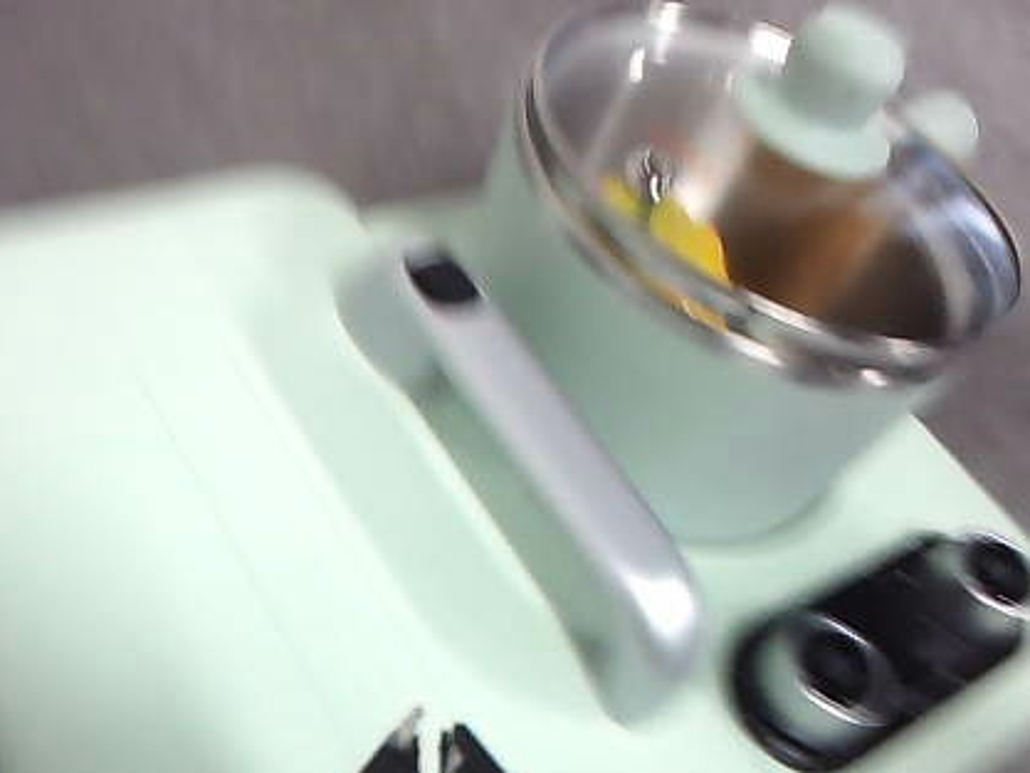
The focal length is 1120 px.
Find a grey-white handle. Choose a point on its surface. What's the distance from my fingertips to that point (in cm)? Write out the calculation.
Where the fingertips would meet: at (430, 721), depth ≈ 13.3 cm
Grey-white handle: at (416, 309), depth ≈ 29.7 cm
Ahead = object depth − fingertip depth = 29.7 − 13.3 = 16.4 cm
Right of the fingertips ≈ -0.4 cm
Down from the fingertips ≈ -7.6 cm
Straight-line distance = √(ahead² + right² + down²) = √(16.4² + (-0.4)² + (-7.6)²) = 18.1 cm
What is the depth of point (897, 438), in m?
0.422
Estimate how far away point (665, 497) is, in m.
0.346
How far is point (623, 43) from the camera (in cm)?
37.0
